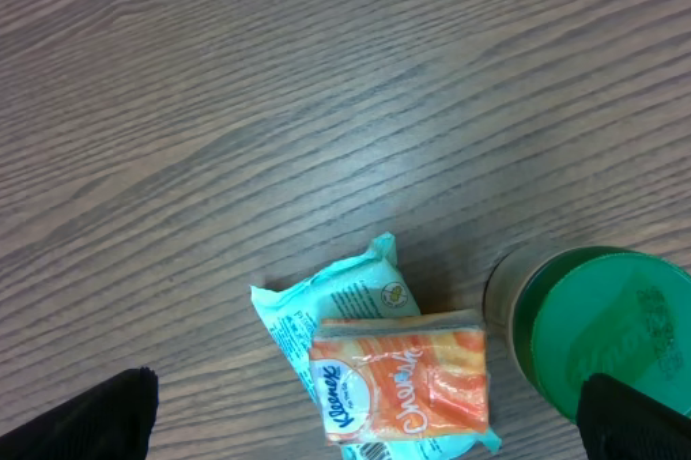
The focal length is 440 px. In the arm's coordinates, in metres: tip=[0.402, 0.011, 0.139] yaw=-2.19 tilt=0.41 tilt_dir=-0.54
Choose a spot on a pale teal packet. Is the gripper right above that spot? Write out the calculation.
Pale teal packet: pixel (357, 289)
Spot straight below the gripper: (379, 300)
Error right in the picture ≈ -0.011 m
Error up in the picture ≈ 0.005 m
Picture right, in the arm's axes = (cos(yaw), sin(yaw)) = (cos(-2.19), sin(-2.19)) = (-0.580, -0.814)
Picture up, in the arm's axes = (-sin(yaw), cos(yaw)) = (0.814, -0.580)
Move = error right × picture right + error up × picture up = -0.011 × (-0.580, -0.814) + 0.005 × (0.814, -0.580) = (0.010, 0.006) m
Target = tip + move = (0.402, 0.011) + (0.010, 0.006) = (0.412, 0.017) m
Distance to move = √(0.010² + 0.006²) = 0.012 m
Lined up (within 0.02 m)? 0.012 < 0.02, so yes
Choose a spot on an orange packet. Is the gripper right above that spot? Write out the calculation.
Orange packet: pixel (396, 368)
Spot straight below the gripper: (379, 300)
Error right in the picture ≈ 0.008 m
Error up in the picture ≈ -0.025 m
Picture right, in the arm's axes = (cos(yaw), sin(yaw)) = (cos(-2.19), sin(-2.19)) = (-0.580, -0.814)
Picture up, in the arm's axes = (-sin(yaw), cos(yaw)) = (0.814, -0.580)
Move = error right × picture right + error up × picture up = 0.008 × (-0.580, -0.814) + (-0.025) × (0.814, -0.580) = (-0.025, 0.008) m
Target = tip + move = (0.402, 0.011) + (-0.025, 0.008) = (0.377, 0.019) m
Distance to move = √((-0.025)² + 0.008²) = 0.026 m
Lined up (within 0.02 m)? 0.026 ≥ 0.02, so no
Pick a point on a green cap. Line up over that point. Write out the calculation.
Green cap: pixel (626, 323)
Spot straight below the gripper: (379, 300)
Error right in the picture ≈ 0.087 m
Error up in the picture ≈ 0.002 m
Picture right, in the arm's axes = (cos(yaw), sin(yaw)) = (cos(-2.19), sin(-2.19)) = (-0.580, -0.814)
Picture up, in the arm's axes = (-sin(yaw), cos(yaw)) = (0.814, -0.580)
Move = error right × picture right + error up × picture up = 0.087 × (-0.580, -0.814) + 0.002 × (0.814, -0.580) = (-0.049, -0.072) m
Target = tip + move = (0.402, 0.011) + (-0.049, -0.072) = (0.353, -0.061) m
Distance to move = √((-0.049)² + (-0.072)²) = 0.087 m
Lined up to begin with (within 0.02 m)? 0.087 ≥ 0.02, so no
